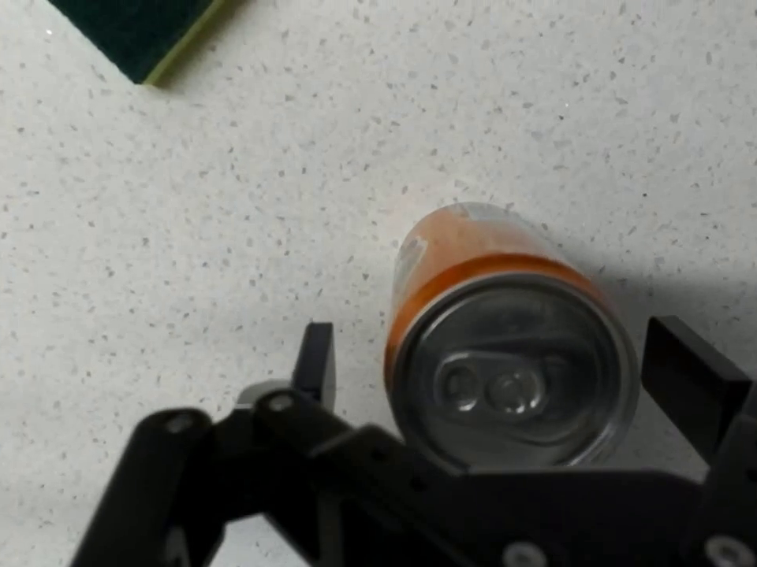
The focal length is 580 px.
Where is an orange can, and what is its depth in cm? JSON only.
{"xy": [511, 372], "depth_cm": 12.5}
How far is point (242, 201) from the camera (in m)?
0.225
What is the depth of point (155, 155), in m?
0.222
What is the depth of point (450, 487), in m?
0.085
